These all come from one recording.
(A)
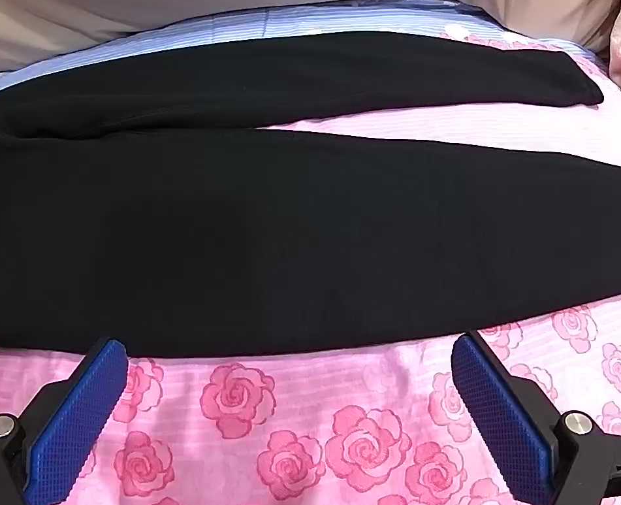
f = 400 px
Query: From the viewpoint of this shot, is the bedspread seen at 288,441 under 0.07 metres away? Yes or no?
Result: no
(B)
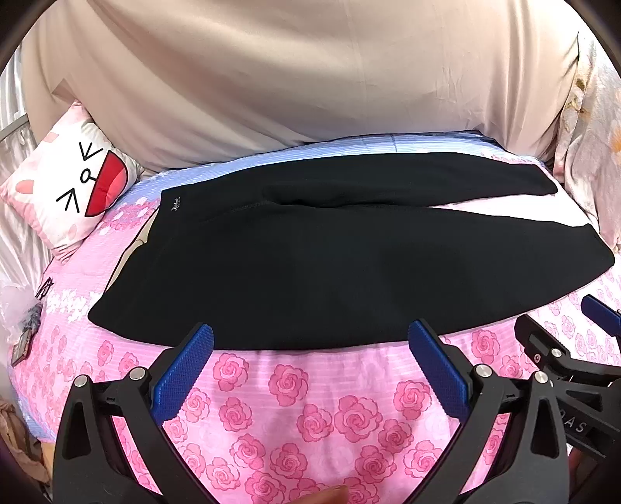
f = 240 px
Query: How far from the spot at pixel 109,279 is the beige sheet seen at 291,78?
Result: 0.471 metres
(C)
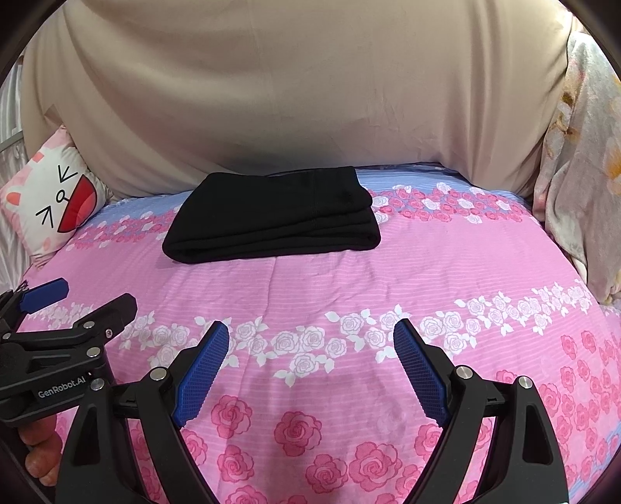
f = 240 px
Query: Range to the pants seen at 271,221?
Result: 0.266 metres
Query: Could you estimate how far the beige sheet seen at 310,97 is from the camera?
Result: 0.301 metres
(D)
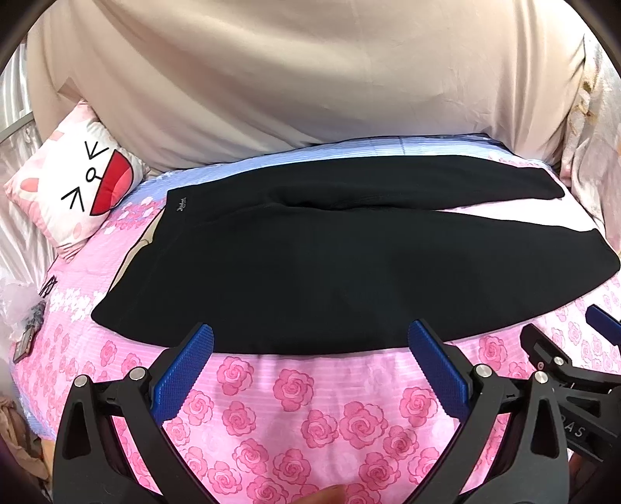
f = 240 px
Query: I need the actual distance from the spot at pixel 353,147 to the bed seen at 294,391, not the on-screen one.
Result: 0.480 metres
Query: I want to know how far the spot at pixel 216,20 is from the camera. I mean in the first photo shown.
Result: 0.469 metres
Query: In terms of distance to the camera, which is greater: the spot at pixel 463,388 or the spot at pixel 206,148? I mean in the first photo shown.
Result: the spot at pixel 206,148
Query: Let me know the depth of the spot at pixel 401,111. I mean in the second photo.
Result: 0.402 metres
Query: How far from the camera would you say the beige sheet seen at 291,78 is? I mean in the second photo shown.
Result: 0.337 metres
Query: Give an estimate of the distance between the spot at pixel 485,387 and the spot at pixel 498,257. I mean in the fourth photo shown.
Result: 0.253 metres
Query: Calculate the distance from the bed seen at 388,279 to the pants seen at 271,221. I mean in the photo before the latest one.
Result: 0.143 metres
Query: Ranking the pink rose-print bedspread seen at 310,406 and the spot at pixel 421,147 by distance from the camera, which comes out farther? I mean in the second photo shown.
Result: the spot at pixel 421,147
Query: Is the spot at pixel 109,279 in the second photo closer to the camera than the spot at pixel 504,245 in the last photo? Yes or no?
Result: no
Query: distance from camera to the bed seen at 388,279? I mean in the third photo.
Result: 0.246 metres
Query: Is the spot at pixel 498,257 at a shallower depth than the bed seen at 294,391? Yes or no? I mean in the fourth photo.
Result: no
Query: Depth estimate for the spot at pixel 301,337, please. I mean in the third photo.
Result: 0.203 metres
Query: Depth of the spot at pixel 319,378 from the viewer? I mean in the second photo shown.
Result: 0.182 metres
